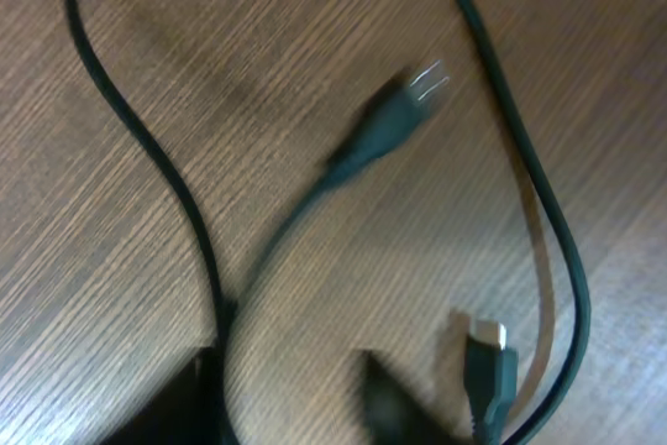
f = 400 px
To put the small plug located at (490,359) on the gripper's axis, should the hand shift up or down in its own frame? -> down
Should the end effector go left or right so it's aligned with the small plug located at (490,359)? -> right
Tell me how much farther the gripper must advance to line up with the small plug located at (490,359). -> 6.3cm
